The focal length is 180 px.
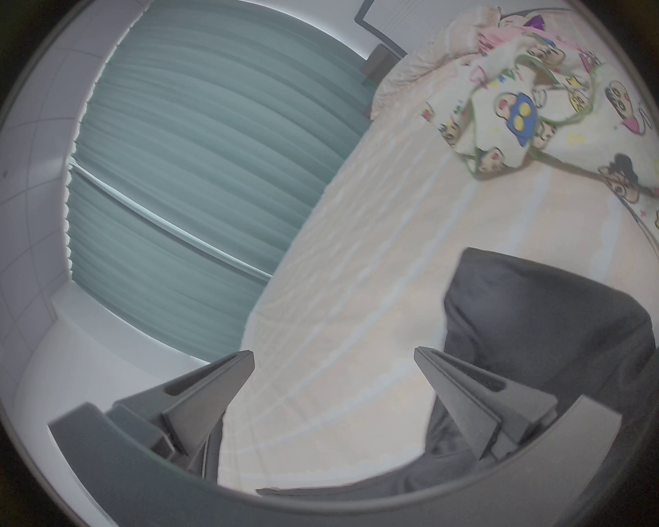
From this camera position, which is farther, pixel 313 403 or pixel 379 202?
pixel 379 202

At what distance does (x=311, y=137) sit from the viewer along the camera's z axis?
1037 millimetres

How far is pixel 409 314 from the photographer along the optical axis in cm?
17.5

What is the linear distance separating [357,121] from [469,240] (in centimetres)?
133.3

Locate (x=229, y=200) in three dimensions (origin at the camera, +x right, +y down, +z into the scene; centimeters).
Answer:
(-70.2, -44.5, 111.9)

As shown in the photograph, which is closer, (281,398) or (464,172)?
(464,172)

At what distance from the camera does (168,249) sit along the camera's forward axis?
1.16m

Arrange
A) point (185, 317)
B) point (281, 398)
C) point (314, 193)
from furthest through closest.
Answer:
point (185, 317)
point (314, 193)
point (281, 398)

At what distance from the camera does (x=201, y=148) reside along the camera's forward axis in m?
0.91

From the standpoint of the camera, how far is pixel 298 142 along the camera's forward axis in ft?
3.40

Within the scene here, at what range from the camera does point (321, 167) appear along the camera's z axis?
1.14m

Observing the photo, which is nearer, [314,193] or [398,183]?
[398,183]

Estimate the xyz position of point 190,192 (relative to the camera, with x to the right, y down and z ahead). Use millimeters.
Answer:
(-992, -509, 1022)

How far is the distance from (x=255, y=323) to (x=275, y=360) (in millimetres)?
511

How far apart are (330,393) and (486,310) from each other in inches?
8.44

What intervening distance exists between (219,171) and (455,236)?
53.74 inches

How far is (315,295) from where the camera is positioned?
15.75 inches

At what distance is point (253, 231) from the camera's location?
125.4cm

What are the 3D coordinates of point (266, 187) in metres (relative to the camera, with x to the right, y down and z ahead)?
(-0.433, -0.525, 1.136)

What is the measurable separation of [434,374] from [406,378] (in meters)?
0.10

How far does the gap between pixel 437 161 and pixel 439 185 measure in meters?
0.06

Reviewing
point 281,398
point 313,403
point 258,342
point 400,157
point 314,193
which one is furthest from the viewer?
point 314,193

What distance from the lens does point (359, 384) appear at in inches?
7.23
